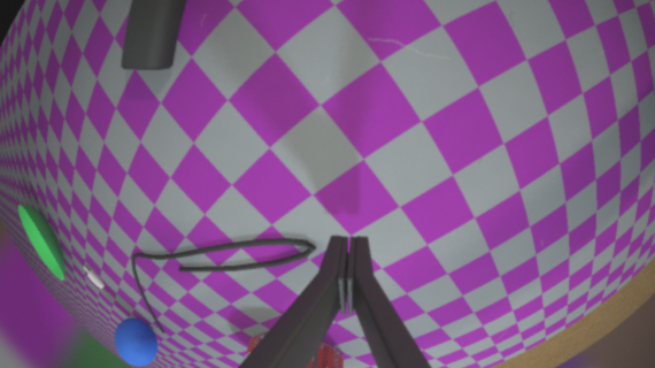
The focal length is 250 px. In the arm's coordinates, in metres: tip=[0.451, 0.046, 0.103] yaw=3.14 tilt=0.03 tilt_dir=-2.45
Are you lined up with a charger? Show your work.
Charger: at (167, 25)
Where the gripper would land: (351, 229)
Error right in the picture ≈ -0.069 m
Error up in the picture ≈ 0.100 m
Picture right, in the arm's axes = (cos(yaw), sin(yaw)) = (cos(3.14), sin(3.14)) = (-1.000, 0.002)
Picture up, in the arm's axes = (-sin(yaw), cos(yaw)) = (-0.002, -1.000)
Move = error right * picture right + error up * picture up = -0.069 * (-1.000, 0.002) + 0.100 * (-0.002, -1.000) = (0.069, -0.100) m
New position = tip + move = (0.451, 0.046) + (0.069, -0.100) = (0.520, -0.054) m
Length of the move = sqrt(0.069^2 + (-0.100)^2) = 0.121 m
Lined up (within 0.02 m)? 0.121 >= 0.02, so no
